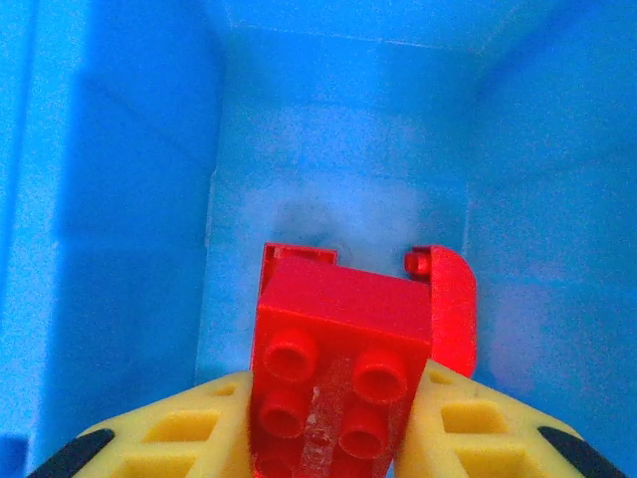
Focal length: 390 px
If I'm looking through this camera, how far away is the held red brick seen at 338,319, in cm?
~6.6 cm
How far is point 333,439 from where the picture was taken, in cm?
~7.6 cm
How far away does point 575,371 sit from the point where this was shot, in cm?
~11.2 cm
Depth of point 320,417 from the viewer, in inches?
~2.9 in
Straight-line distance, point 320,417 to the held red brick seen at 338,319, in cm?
~2.3 cm
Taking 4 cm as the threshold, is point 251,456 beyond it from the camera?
yes
